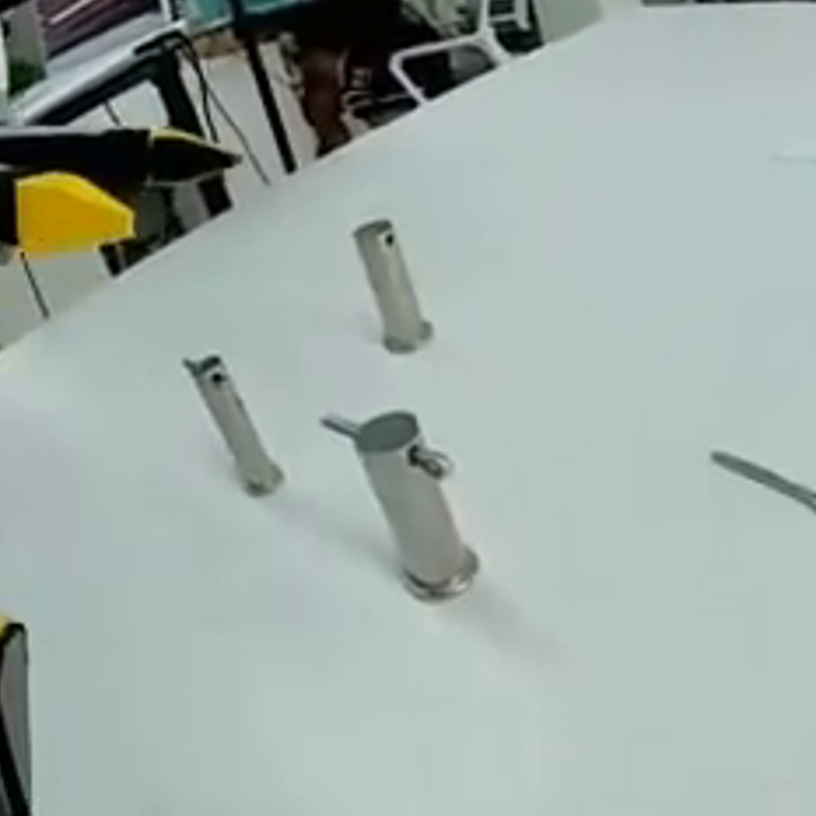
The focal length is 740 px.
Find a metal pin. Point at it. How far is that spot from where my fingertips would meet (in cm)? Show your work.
Where the fingertips would meet: pixel (430, 650), depth ≈ 12.5 cm
Metal pin: pixel (379, 250), depth ≈ 34.6 cm
Ahead = object depth − fingertip depth = 34.6 − 12.5 = 22.1 cm
Right of the fingertips ≈ -1.7 cm
Down from the fingertips ≈ -9.0 cm
Total distance = √(ahead² + right² + down²) = √(22.1² + (-1.7)² + (-9.0)²) = 23.9 cm
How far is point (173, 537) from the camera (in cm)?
29.1
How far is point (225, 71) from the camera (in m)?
2.074
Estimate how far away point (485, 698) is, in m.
0.191
